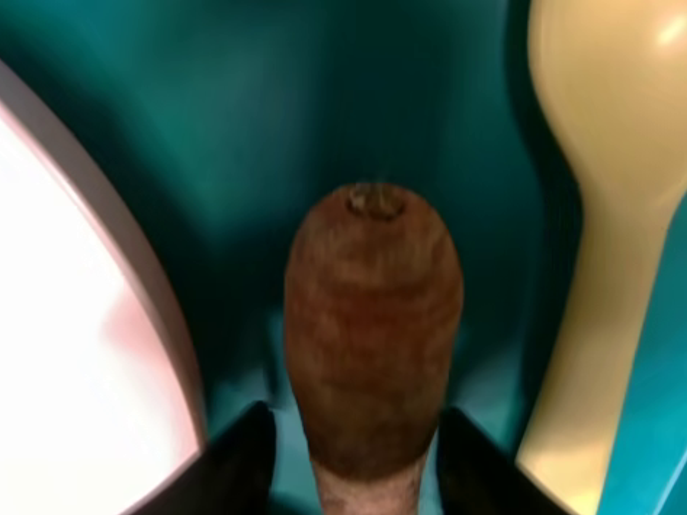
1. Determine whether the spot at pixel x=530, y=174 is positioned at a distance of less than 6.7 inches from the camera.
Yep
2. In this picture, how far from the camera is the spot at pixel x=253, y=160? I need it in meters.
0.079 meters
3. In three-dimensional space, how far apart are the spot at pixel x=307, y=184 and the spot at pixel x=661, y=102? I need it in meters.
0.053 meters
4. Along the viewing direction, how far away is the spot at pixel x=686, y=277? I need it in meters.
0.084 meters
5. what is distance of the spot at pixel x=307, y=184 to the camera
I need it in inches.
3.1 inches
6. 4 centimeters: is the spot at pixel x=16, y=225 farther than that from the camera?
Yep
